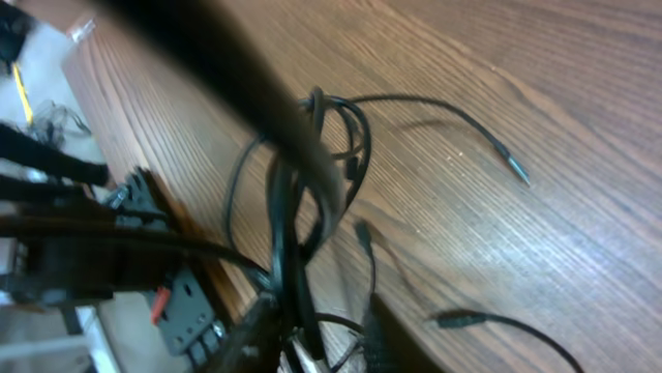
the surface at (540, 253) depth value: 262 mm.
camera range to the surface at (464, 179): 300 mm.
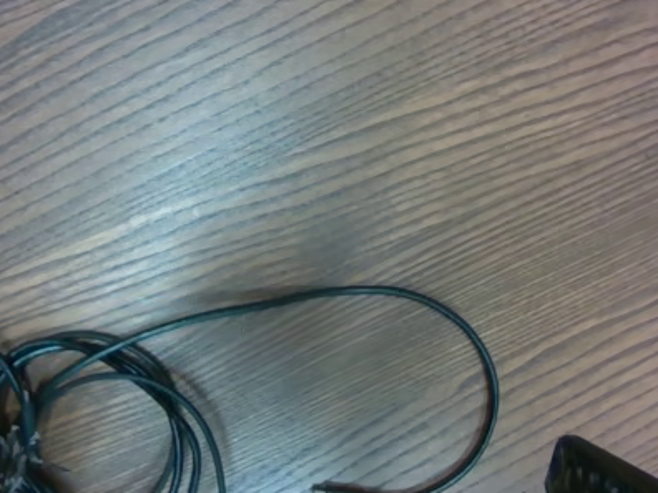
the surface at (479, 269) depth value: 330 mm.
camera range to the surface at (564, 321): 341 mm.
